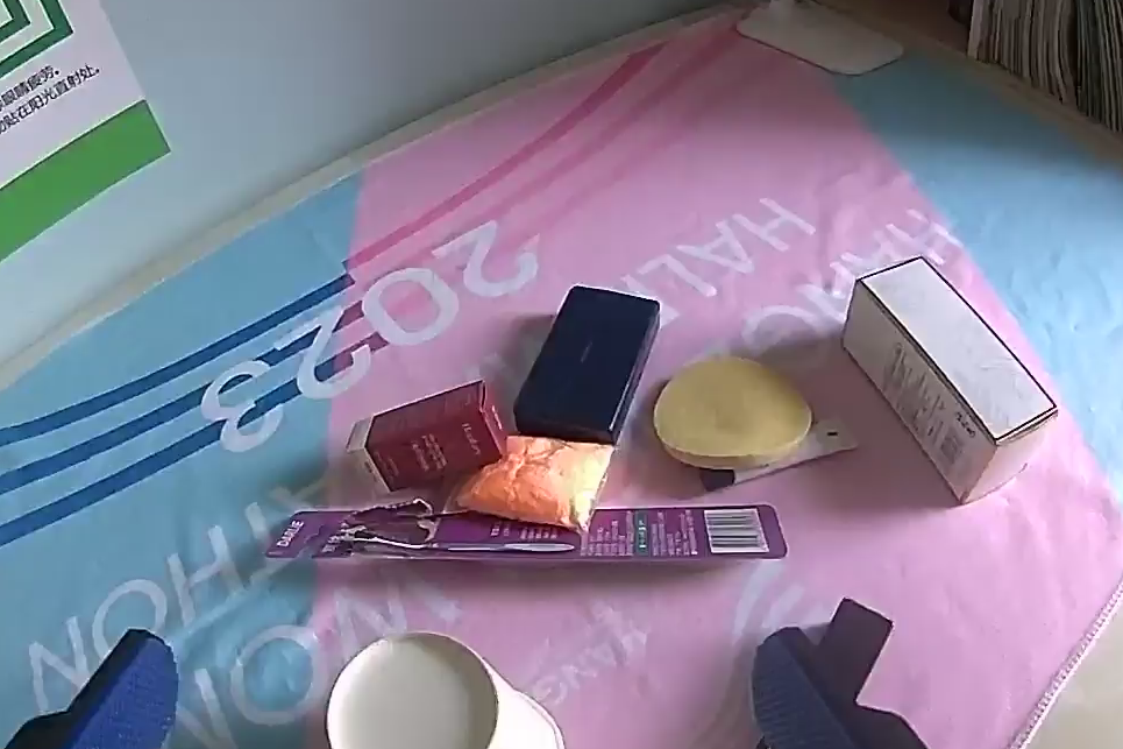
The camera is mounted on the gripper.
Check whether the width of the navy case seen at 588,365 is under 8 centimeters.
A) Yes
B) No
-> A
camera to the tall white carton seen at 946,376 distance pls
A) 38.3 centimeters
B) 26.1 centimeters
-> B
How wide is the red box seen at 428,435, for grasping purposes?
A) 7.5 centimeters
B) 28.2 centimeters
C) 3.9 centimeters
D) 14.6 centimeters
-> C
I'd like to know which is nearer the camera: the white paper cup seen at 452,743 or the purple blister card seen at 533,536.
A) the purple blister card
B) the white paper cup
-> B
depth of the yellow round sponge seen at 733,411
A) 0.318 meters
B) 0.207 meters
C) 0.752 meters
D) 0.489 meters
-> A
